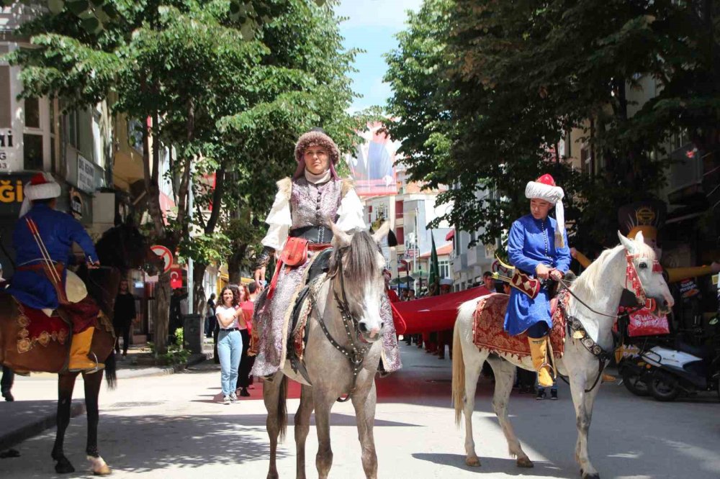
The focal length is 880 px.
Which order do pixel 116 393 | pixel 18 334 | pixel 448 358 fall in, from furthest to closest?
pixel 448 358, pixel 116 393, pixel 18 334

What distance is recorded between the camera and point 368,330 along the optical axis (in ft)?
18.3

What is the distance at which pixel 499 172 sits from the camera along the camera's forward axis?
23.9 metres

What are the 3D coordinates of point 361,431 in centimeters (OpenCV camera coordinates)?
(1, 135, 618)

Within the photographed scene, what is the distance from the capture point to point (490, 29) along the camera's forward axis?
19.8 m

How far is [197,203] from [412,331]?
15986 mm

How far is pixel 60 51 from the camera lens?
62.4ft

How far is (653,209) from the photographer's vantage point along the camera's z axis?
732 inches

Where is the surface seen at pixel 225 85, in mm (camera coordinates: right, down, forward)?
(-3091, -3555, 20266)

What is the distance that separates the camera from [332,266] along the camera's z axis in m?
6.20

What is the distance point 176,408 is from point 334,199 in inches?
305

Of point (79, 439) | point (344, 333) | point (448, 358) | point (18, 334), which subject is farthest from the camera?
point (448, 358)

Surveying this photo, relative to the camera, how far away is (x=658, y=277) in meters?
7.70

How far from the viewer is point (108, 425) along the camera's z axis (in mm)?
11719

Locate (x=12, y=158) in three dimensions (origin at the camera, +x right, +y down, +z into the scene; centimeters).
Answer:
(-816, -190, 2067)

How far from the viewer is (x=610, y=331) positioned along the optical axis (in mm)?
7934

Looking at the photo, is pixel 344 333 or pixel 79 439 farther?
pixel 79 439

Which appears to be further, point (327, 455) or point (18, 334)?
point (18, 334)

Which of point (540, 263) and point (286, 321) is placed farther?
point (540, 263)

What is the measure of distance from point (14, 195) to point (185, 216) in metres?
4.63

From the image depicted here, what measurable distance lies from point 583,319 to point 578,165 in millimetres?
27955

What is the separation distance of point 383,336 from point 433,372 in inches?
588

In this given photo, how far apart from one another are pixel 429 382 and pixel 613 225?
18.5ft
